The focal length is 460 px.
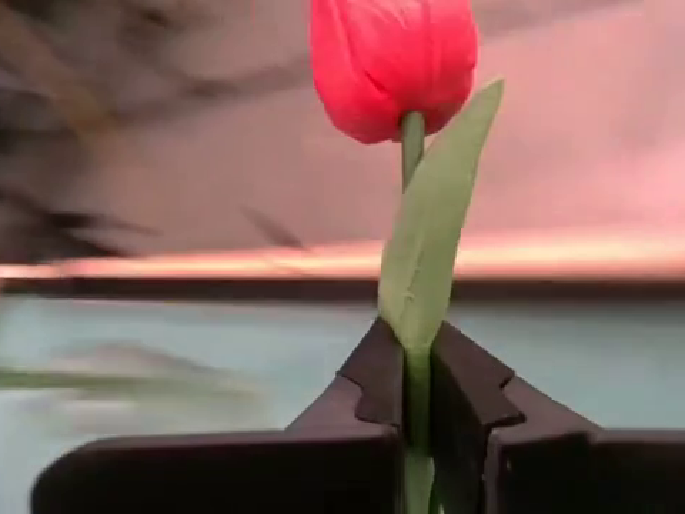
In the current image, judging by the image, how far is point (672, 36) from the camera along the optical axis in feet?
4.020

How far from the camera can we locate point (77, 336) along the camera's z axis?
460 millimetres

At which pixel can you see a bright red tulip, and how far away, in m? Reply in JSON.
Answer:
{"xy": [391, 64], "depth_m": 0.093}

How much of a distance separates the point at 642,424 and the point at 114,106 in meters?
2.962

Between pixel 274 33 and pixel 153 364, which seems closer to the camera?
pixel 153 364

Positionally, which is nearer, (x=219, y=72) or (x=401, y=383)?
(x=401, y=383)

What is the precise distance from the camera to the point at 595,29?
53.69 inches

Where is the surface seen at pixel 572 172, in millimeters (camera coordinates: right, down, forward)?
(639, -236, 1232)

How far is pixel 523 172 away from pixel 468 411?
1378 millimetres

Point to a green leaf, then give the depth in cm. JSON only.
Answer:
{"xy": [411, 363], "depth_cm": 8.3}

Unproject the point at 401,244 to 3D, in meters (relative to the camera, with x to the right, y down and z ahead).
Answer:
(0.012, -0.002, 0.091)

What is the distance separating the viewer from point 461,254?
0.281m

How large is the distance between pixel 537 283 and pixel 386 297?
19.1cm

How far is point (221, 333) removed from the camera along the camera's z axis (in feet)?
1.209

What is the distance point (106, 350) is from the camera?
17.04 inches

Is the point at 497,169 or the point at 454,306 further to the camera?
the point at 497,169

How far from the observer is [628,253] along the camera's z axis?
232 millimetres

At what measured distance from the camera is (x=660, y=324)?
0.220 m

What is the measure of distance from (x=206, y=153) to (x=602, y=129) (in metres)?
1.597
